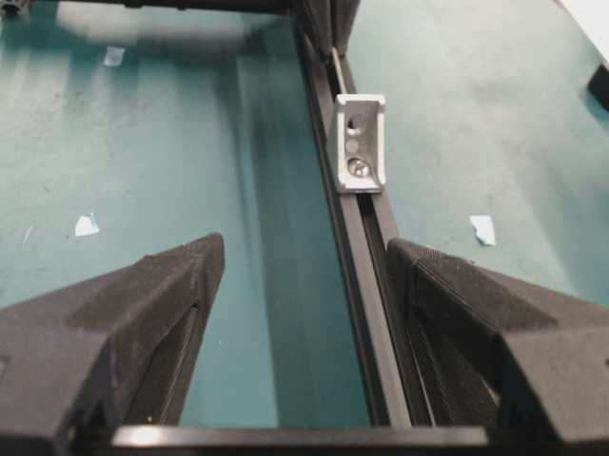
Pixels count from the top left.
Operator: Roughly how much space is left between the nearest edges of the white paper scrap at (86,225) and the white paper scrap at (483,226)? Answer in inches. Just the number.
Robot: 7
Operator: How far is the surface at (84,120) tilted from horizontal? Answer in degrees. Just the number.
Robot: 0
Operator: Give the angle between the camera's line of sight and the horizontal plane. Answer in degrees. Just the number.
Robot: 48
